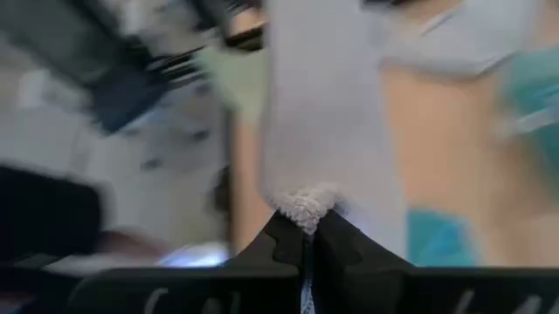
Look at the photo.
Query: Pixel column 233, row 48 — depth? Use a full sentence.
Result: The z-distance from the camera to pixel column 233, row 48 is 0.78 meters.
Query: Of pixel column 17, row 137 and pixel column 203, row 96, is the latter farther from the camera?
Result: No
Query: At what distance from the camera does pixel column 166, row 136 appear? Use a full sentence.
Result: The image puts pixel column 166, row 136 at a depth of 2.03 meters.
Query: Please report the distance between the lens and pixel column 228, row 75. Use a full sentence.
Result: Pixel column 228, row 75 appears at a camera distance of 0.72 meters.
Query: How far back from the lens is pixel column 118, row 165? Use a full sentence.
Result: In camera coordinates, pixel column 118, row 165 has a depth of 2.06 meters.
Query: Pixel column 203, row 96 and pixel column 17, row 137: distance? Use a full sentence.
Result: The Euclidean distance from pixel column 203, row 96 to pixel column 17, row 137 measures 2.04 meters.
